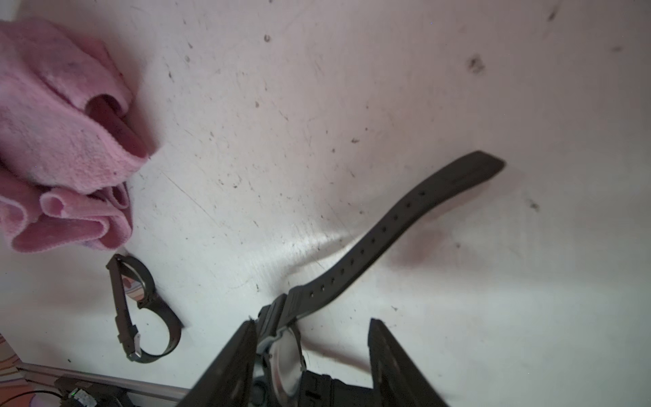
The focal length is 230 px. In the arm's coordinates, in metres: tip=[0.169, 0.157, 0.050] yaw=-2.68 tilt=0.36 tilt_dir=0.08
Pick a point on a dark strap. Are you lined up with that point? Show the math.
Dark strap: at (125, 266)
Going straight down, the gripper lands at: (340, 272)
Error right in the image ~ -0.184 m
Error up in the image ~ -0.033 m (measured in the arm's xy plane; from this camera angle, the point appears above the landing spot)
Image right, in the arm's axes = (cos(yaw), sin(yaw)) = (cos(-2.68), sin(-2.68)) = (-0.895, -0.445)
Image up, in the arm's axes = (-sin(yaw), cos(yaw)) = (0.445, -0.895)
Move = error right * image right + error up * image up = -0.184 * (-0.895, -0.445) + (-0.033) * (0.445, -0.895) = (0.150, 0.111) m
New position = tip + move = (0.169, 0.157) + (0.150, 0.111) = (0.319, 0.268) m
Length of the move = sqrt(0.150**2 + 0.111**2) = 0.187 m
Lined up (within 0.02 m)? 0.187 >= 0.02, so no
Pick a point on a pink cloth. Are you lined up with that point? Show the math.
Pink cloth: at (71, 151)
Going straight down, the gripper lands at: (340, 272)
Error right in the image ~ -0.161 m
Error up in the image ~ 0.061 m
Image right, in the arm's axes = (cos(yaw), sin(yaw)) = (cos(-2.68), sin(-2.68)) = (-0.895, -0.445)
Image up, in the arm's axes = (-sin(yaw), cos(yaw)) = (0.445, -0.895)
Move = error right * image right + error up * image up = -0.161 * (-0.895, -0.445) + 0.061 * (0.445, -0.895) = (0.171, 0.017) m
New position = tip + move = (0.169, 0.157) + (0.171, 0.017) = (0.340, 0.174) m
Length of the move = sqrt(0.171**2 + 0.017**2) = 0.172 m
Lined up (within 0.02 m)? 0.172 >= 0.02, so no
